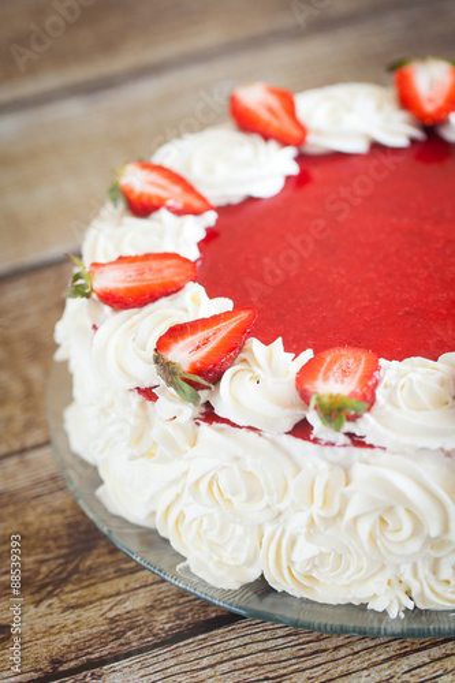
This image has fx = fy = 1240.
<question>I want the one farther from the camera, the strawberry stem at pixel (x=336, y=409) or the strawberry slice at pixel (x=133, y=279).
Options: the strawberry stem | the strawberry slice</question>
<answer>the strawberry slice</answer>
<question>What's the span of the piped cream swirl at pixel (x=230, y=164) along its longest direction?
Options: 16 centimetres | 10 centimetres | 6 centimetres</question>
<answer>6 centimetres</answer>
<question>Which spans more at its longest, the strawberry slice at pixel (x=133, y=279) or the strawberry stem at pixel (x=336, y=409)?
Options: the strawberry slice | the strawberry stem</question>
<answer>the strawberry slice</answer>
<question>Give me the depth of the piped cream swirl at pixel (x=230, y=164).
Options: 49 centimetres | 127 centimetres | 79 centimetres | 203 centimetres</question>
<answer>49 centimetres</answer>
